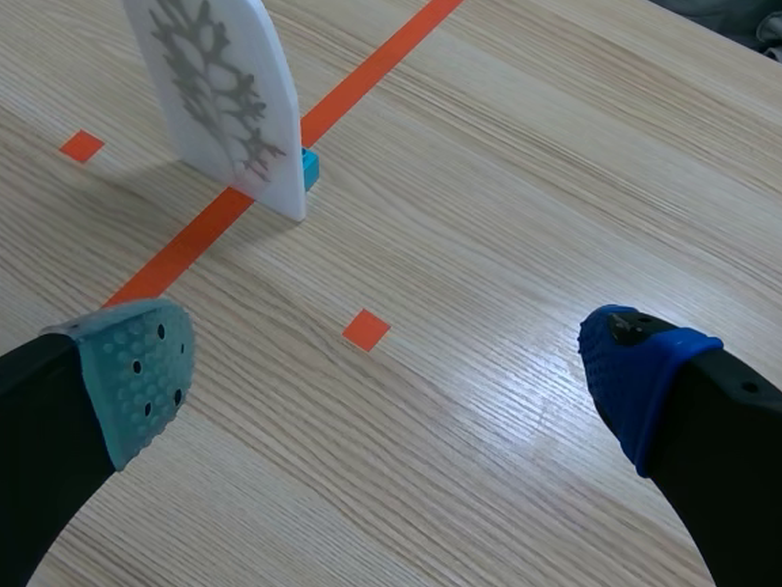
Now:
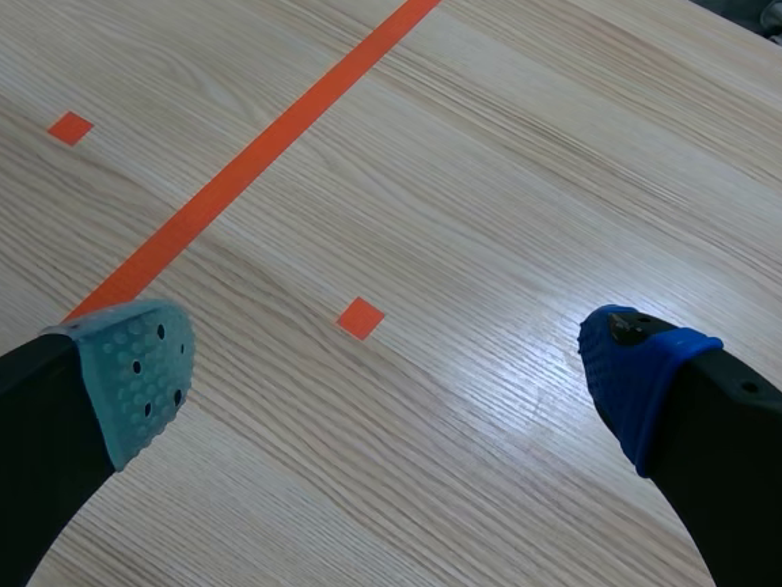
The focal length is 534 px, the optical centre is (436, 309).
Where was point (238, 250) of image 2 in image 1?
[245, 264]
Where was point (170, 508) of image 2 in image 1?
[178, 520]
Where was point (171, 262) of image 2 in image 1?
[180, 276]
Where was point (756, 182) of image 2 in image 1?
[755, 194]
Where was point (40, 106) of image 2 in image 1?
[52, 125]
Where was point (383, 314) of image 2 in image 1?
[388, 326]
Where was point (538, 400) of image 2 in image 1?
[542, 409]
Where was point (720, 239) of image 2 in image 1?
[720, 250]
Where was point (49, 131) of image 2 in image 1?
[61, 149]
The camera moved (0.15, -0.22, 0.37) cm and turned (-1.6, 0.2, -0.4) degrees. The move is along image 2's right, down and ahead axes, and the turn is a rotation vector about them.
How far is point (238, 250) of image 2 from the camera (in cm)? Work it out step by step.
Match in image 1: (245, 264)
Lens distortion: small
Without the rotation = (245, 264) rotated by (1.6, -0.2, 0.4) degrees = (243, 248)
Shift in x = 243 − 238 = 5 px, too small to triangulate
Depth by eye ≈ 30.9 cm
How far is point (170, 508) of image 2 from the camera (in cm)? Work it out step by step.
Match in image 1: (178, 520)
Lens distortion: small
Without the rotation = (178, 520) rotated by (1.6, -0.2, 0.4) degrees = (177, 501)
Shift in x = 177 − 170 = 7 px, too small to triangulate
Depth by eye ≈ 25.1 cm
